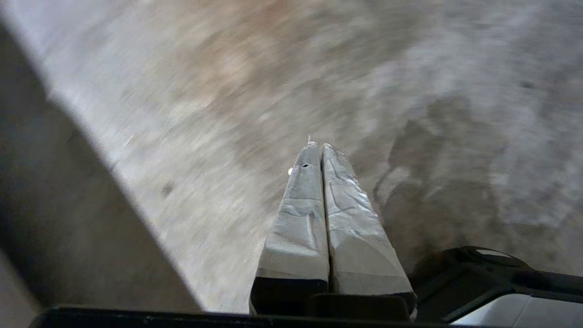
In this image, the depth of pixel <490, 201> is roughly 21 inches.
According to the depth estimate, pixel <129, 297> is 22 inches from the camera.
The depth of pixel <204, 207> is 22 inches.
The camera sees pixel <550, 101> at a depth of 21 inches.
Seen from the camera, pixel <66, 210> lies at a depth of 22 inches.
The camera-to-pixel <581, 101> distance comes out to 21 inches.
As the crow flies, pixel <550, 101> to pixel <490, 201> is 8 inches.
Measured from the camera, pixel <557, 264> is 22 inches away.
